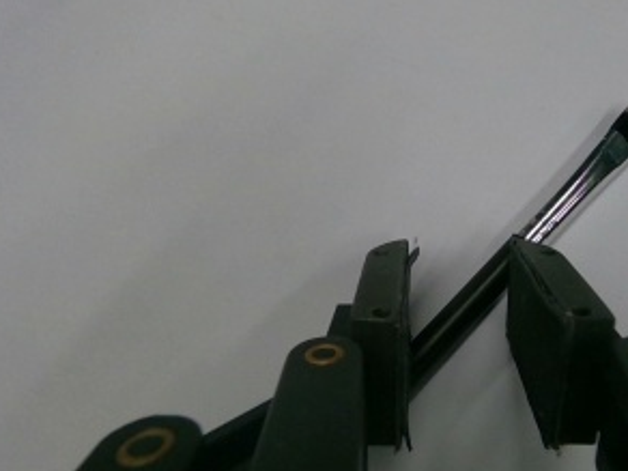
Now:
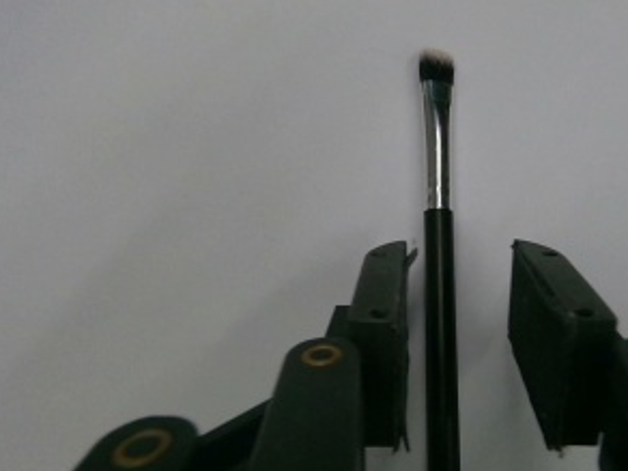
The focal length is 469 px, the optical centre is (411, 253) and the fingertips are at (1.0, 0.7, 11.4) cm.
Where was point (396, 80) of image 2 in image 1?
[418, 90]
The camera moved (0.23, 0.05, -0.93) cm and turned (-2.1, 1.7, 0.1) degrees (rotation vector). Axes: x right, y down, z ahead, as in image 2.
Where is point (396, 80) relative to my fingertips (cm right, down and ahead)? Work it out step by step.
Same point in image 1: (418, 90)
Lens distortion: small
Corrected for the turn = (418, 90) rotated by (2.1, -1.7, -0.1) degrees = (404, 70)
Disparity in y = 70 - 80 = -10 px
Pixels from centre = 70 - 253 = -183 px
Depth = (focal length * move down - pixels from centre * move ahead) / disparity = (469 * 0.05 - (-183) * (-0.93)) / (-10) = (23.45 - 170.19) / (-10) = -146.74 / (-10) = 14.7 cm
Right of the camera = (x - centre x) * depth / focal length = (396 - 411) * 14.7 / 469 = -0.5 cm
Down from the camera = (y - centre y) * depth / focal length = (80 - 253) * 14.7 / 469 = -5.4 cm
From the fingertips = (right, down, depth) - fingertips = (-0.5, -5.4, 14.7) - (1.0, 0.7, 11.4) = (-1.5, -6.1, 3.3) cm
Between the fingers? no
